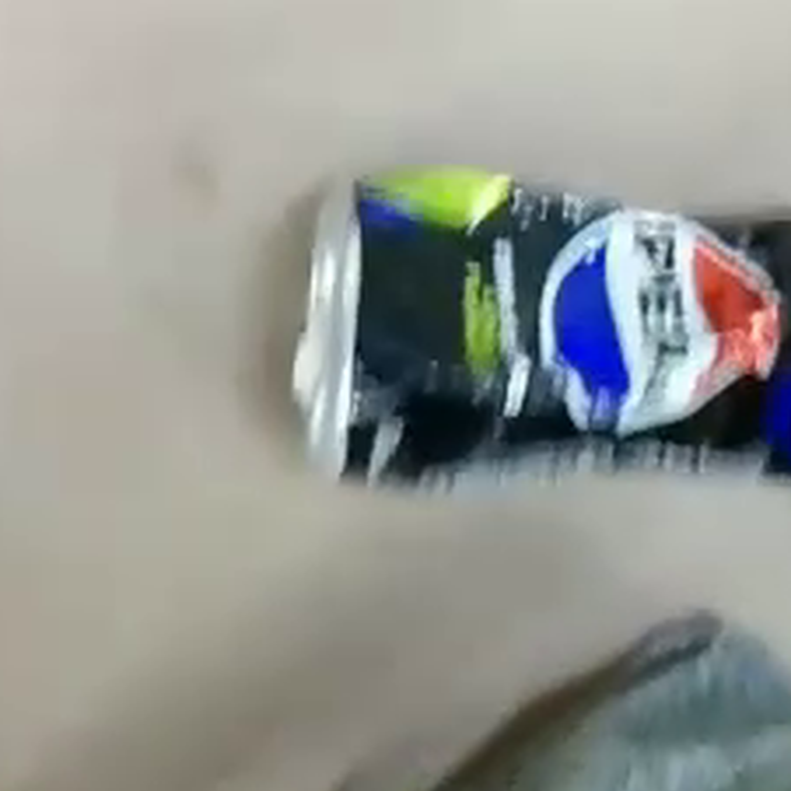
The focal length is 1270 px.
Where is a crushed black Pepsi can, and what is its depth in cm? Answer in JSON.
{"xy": [502, 327], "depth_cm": 22.8}
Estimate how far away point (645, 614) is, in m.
0.301
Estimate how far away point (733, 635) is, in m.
0.299
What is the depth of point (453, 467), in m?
0.248
